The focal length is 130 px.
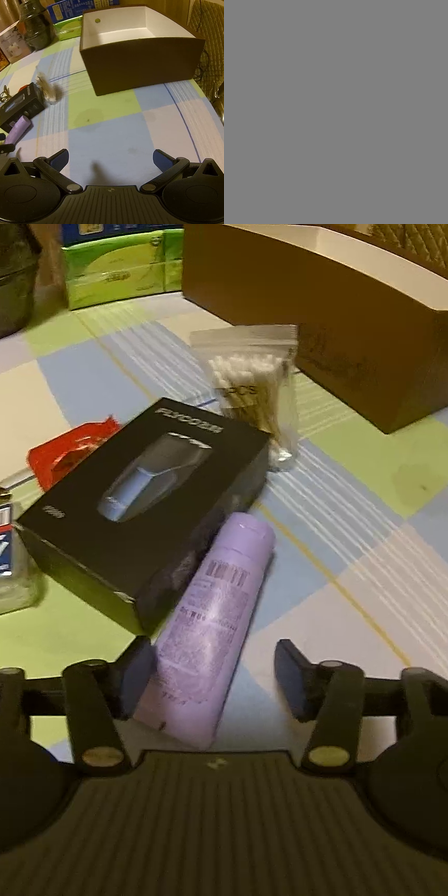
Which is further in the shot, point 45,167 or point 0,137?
point 0,137

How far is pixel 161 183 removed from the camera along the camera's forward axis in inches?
2.28

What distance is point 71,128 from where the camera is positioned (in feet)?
0.804

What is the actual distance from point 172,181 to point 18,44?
2.280 ft

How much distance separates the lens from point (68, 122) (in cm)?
25.4

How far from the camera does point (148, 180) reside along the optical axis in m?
0.175

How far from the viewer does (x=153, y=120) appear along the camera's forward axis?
231 mm

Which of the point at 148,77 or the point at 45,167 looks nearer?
the point at 45,167

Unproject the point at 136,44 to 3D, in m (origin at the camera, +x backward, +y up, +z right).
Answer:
(-0.188, 0.110, 0.039)

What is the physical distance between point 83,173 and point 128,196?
167mm

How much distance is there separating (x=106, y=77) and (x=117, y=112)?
0.233 feet

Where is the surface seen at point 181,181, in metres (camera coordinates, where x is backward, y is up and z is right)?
(-0.055, -0.037, 0.038)

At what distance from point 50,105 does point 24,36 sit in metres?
0.434

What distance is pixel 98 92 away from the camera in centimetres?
27.1

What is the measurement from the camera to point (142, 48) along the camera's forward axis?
7.67 inches

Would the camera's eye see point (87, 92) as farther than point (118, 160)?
Yes

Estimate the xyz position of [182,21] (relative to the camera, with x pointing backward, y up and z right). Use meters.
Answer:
(-0.643, 0.653, 0.495)

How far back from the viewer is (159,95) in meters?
0.262

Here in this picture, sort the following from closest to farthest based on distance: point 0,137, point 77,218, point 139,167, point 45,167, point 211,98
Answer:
point 77,218, point 45,167, point 139,167, point 0,137, point 211,98

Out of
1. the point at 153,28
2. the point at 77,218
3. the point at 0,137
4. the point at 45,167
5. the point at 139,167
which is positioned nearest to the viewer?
the point at 77,218

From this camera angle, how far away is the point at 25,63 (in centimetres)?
45.1

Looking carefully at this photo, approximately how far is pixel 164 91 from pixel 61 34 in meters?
0.488

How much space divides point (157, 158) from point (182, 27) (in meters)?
0.314
